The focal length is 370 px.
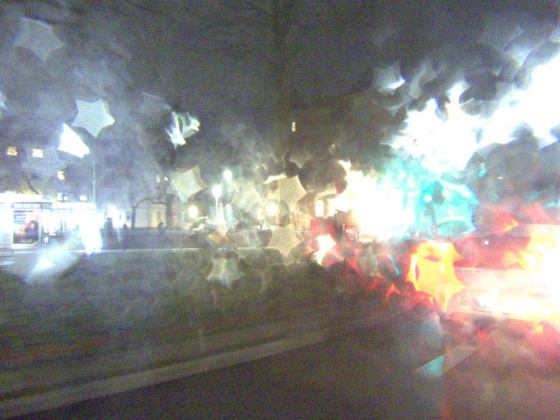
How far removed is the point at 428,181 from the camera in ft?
48.4

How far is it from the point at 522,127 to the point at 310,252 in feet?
172

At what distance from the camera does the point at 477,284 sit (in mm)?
4636

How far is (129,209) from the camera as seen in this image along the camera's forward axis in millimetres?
56605

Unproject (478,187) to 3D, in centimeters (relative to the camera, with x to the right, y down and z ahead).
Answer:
(2437, -264, 4740)

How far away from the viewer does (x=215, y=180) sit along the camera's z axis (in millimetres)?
38609

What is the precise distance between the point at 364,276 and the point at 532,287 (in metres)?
3.32

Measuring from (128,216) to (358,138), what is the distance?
1426 inches

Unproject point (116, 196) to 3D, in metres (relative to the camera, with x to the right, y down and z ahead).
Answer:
(-25.64, -2.05, 56.00)

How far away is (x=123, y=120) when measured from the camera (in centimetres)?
743

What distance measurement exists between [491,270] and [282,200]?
4.86 meters

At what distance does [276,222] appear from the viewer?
28.4ft

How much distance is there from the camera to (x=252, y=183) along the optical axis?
39535 mm

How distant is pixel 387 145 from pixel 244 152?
39.3 m

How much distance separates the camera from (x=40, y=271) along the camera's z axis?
5.76 meters

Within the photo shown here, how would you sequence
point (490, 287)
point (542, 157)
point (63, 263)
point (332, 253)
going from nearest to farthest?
point (490, 287) < point (63, 263) < point (332, 253) < point (542, 157)

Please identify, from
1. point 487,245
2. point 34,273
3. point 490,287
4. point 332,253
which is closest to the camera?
point 490,287

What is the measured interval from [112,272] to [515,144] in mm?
52316

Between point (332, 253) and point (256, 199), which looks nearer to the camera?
point (332, 253)

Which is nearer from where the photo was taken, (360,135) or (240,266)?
(240,266)

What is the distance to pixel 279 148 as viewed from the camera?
28.4 ft

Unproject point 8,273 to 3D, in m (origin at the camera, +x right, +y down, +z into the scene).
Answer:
(-4.25, 0.95, 5.46)

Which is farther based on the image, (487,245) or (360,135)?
(360,135)
